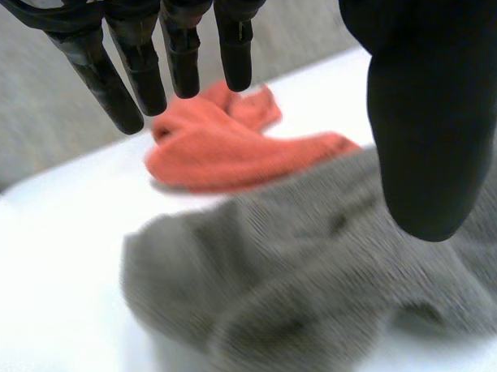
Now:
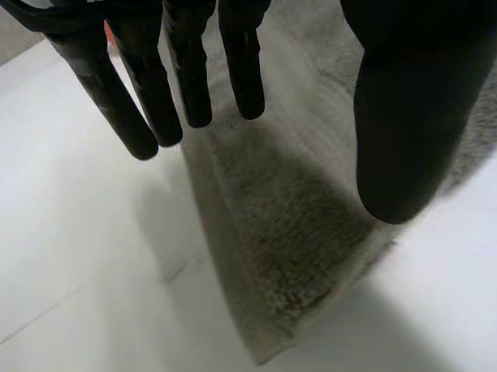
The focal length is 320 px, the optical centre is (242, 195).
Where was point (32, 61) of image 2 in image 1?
[95, 165]
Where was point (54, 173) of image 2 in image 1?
[84, 300]
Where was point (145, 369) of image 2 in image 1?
out of view
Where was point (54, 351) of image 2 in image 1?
out of view
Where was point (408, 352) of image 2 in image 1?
out of view
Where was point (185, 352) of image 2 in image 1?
out of view
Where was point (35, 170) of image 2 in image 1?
[70, 291]
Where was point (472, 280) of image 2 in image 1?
out of view
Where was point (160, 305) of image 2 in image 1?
out of view
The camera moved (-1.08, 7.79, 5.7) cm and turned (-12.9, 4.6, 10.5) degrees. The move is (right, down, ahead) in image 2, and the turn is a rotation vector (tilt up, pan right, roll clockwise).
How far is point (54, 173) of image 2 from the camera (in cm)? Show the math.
Match in image 1: (84, 300)
Lens distortion: small
With the camera's turn undone = (84, 300) rotated by (12.9, -4.6, -10.5) degrees = (76, 256)
Shift in y = 256 - 173 = 83 px
Pixels from centre = 256 - 195 = 61 px
Depth = (focal length * move down - pixels from centre * move ahead) / shift = (320 * 7.79 - 61 * 5.7) / 83 = (2492.8 - 347.7) / 83 = 2145.1 / 83 = 25.8 cm
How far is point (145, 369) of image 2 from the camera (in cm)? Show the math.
Match in image 1: out of view, so can't triangulate
Depth ≈ 13.1 cm
